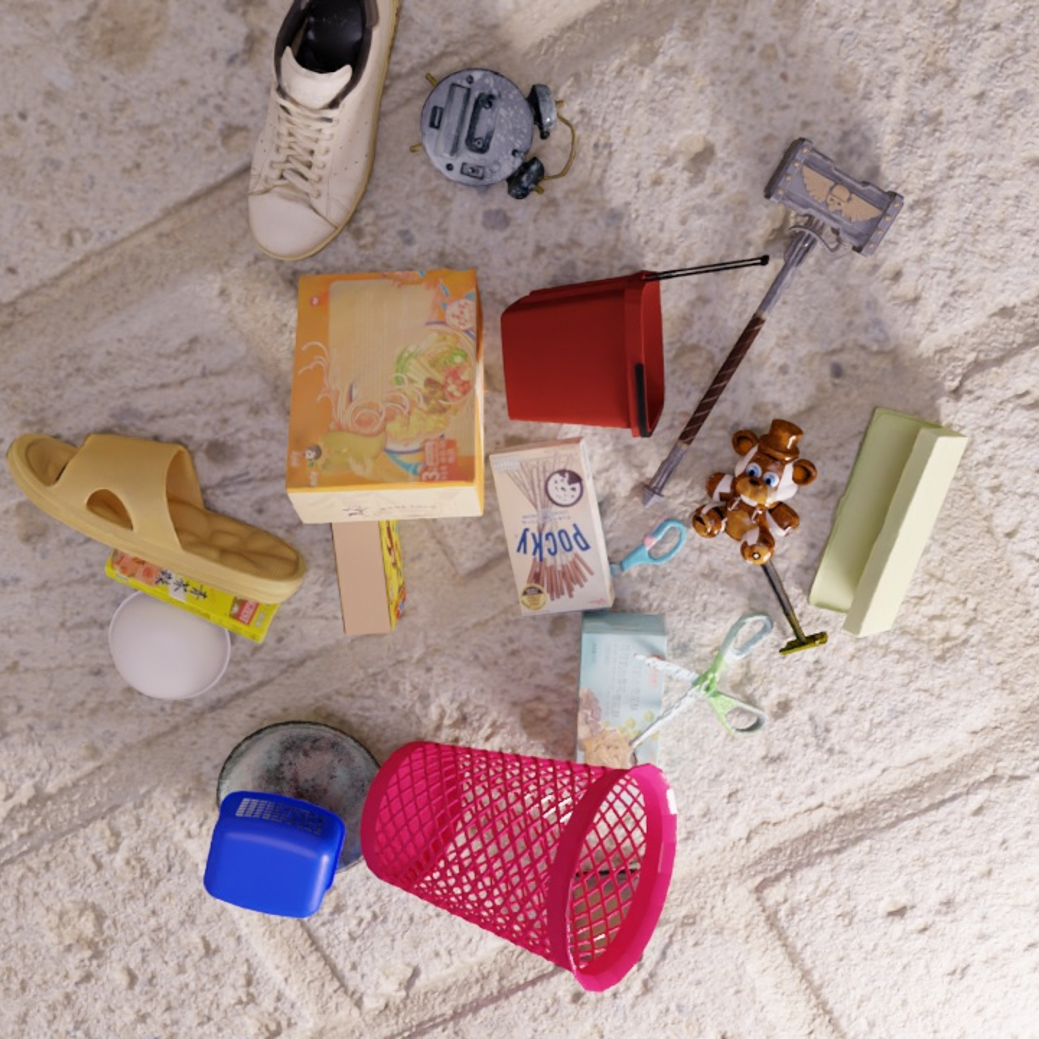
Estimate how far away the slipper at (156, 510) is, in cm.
110.7
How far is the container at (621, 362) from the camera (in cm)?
104.0
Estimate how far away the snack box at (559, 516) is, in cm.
113.9
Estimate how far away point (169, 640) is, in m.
1.156
